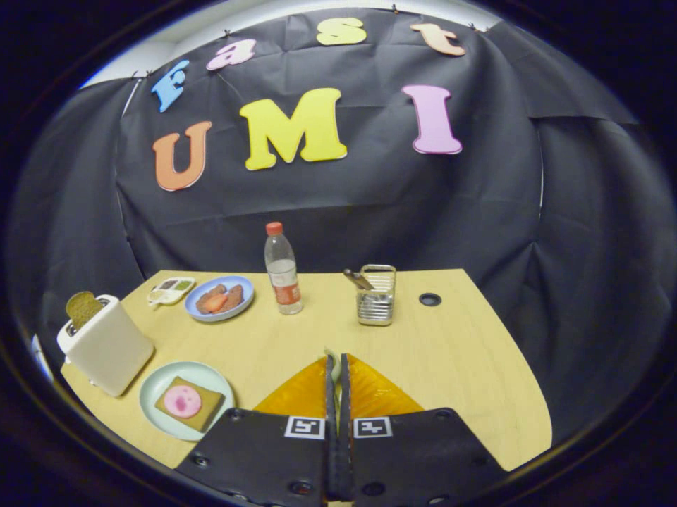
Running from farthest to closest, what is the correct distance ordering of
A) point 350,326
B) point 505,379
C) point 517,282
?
point 517,282, point 350,326, point 505,379

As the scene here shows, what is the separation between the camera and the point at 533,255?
2.000 feet

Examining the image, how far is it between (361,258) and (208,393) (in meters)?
0.678

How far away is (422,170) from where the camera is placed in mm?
657

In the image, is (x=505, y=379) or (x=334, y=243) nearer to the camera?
(x=505, y=379)

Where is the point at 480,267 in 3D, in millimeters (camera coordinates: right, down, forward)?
(549, 61, 754)

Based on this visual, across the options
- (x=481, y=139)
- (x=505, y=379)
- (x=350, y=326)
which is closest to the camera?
(x=505, y=379)

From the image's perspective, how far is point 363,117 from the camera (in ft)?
1.988

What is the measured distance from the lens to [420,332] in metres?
0.401

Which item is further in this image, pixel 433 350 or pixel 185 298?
pixel 185 298

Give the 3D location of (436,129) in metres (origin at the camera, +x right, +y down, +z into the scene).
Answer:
(0.317, -0.469, 0.580)

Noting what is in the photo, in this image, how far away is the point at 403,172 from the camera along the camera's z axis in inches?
26.29

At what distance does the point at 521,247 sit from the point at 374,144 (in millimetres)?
690

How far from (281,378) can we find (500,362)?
389mm

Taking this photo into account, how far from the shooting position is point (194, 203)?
0.760 metres

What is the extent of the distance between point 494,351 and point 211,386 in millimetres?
509

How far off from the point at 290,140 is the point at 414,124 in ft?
1.352

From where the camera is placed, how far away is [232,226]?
2.611 ft

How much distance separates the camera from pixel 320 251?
809 millimetres

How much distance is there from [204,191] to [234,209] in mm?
163

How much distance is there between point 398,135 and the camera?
0.615m

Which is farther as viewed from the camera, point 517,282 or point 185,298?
point 517,282

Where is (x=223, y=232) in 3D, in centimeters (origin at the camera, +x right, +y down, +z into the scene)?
(-44.7, -9.8, 80.5)
